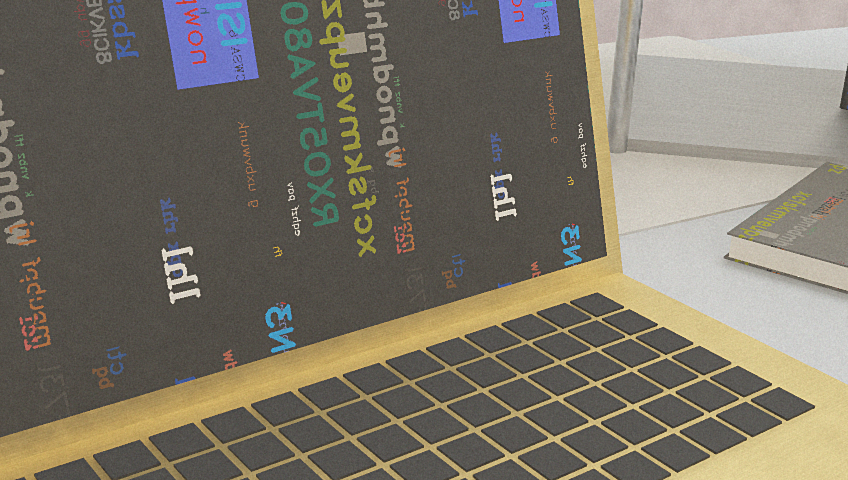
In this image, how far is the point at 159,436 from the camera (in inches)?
14.86

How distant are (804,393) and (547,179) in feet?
0.448

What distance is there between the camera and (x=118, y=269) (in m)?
0.379

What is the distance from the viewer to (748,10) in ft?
4.752

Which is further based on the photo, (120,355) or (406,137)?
(406,137)

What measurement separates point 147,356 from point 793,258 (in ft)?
1.017

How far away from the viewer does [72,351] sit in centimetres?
37.1

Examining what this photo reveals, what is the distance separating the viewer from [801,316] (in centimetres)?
50.8

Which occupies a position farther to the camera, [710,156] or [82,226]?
[710,156]

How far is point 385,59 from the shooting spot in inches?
17.13

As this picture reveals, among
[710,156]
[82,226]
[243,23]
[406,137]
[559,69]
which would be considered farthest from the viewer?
[710,156]

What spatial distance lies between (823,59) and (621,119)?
13.73 inches

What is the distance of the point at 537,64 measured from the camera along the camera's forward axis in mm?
479

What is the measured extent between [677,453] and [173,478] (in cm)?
16.4

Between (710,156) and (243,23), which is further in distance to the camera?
(710,156)

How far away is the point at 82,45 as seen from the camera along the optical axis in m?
0.368

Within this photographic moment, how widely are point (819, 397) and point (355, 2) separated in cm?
22.4

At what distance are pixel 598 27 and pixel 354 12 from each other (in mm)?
972

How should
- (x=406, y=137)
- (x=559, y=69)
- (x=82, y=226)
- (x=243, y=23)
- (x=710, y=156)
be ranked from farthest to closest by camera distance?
(x=710, y=156) → (x=559, y=69) → (x=406, y=137) → (x=243, y=23) → (x=82, y=226)

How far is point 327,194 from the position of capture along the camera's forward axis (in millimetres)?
424

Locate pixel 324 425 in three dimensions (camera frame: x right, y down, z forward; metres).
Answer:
(-0.034, 0.063, 0.387)

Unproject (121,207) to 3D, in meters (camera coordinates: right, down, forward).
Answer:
(-0.100, -0.011, 0.378)

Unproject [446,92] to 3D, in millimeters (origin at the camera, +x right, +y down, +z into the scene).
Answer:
(9, -58, 453)
